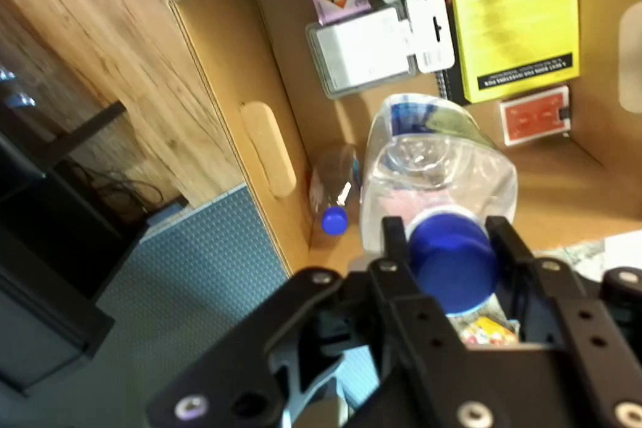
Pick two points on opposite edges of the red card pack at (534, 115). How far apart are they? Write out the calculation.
Real span ≈ 9.6 cm
Opposite edges: (501, 125), (570, 106)
Apparent span = sqrt((570 - 501)^2 + (125 - 106)^2) = 72 px
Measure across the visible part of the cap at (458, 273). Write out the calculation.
Real span ≈ 3.7 cm
Opposite edges: (428, 215), (476, 308)
Apparent span = sqrt((476 - 428)^2 + (308 - 215)^2) = 105 px
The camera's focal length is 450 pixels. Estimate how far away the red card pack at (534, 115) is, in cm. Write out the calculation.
Depth = focal length * real span / apparent span = 450 * 9.6 / 72 = 60.0 cm
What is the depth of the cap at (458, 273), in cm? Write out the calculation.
Depth = focal length * real span / apparent span = 450 * 3.7 / 105 = 15.9 cm
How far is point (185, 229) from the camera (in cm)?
176.1
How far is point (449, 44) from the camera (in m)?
0.571
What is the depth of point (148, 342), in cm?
206.0
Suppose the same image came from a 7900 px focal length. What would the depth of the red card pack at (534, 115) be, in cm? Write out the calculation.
Depth = focal length * real span / apparent span = 7900 * 9.6 / 72 = 1053.3 cm
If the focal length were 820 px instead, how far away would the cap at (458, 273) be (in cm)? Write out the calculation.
Depth = focal length * real span / apparent span = 820 * 3.7 / 105 = 28.9 cm
